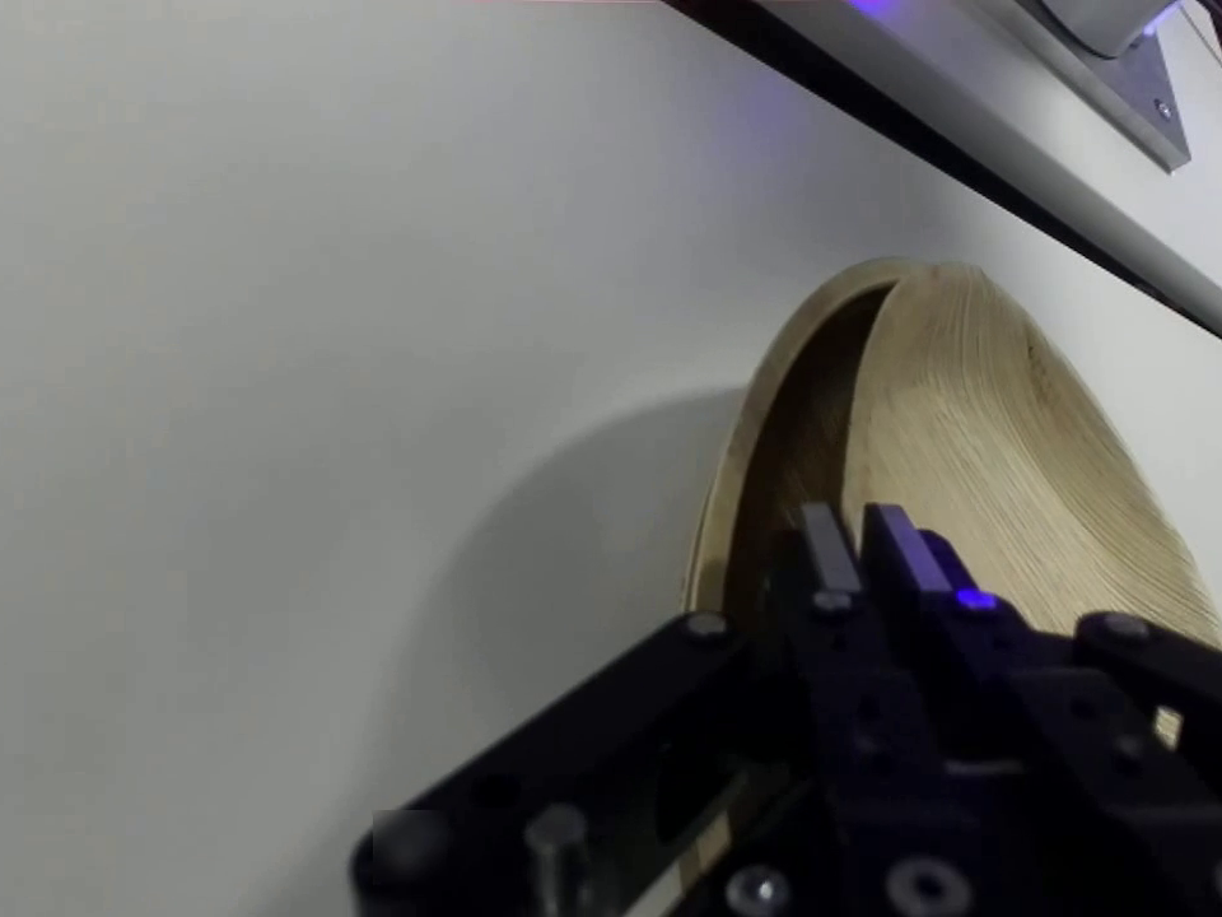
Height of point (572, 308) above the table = 0.0 centimeters
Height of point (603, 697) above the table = 9.6 centimeters
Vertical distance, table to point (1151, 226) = 1.8 centimeters
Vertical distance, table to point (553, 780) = 10.2 centimeters
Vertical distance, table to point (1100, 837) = 13.9 centimeters
